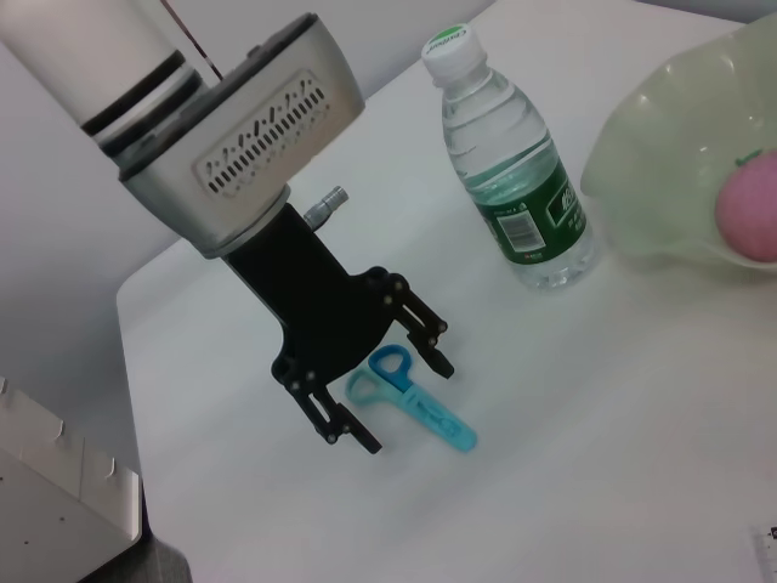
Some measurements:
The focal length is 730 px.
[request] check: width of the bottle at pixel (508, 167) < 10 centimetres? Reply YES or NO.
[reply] YES
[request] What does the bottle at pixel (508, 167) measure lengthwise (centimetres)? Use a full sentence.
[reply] Measured end to end, the bottle at pixel (508, 167) is approximately 17.8 centimetres.
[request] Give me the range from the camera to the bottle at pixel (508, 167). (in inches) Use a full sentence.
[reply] The range from the camera to the bottle at pixel (508, 167) is 16.9 inches.
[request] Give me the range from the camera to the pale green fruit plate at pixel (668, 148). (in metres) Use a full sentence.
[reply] Looking through the camera, the pale green fruit plate at pixel (668, 148) is about 0.489 metres away.
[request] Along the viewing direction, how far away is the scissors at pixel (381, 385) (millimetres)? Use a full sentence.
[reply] The scissors at pixel (381, 385) appears at a camera distance of 497 millimetres.
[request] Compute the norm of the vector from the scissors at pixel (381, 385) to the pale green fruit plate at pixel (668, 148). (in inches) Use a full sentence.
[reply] The distance separating the scissors at pixel (381, 385) and the pale green fruit plate at pixel (668, 148) is roughly 9.7 inches.
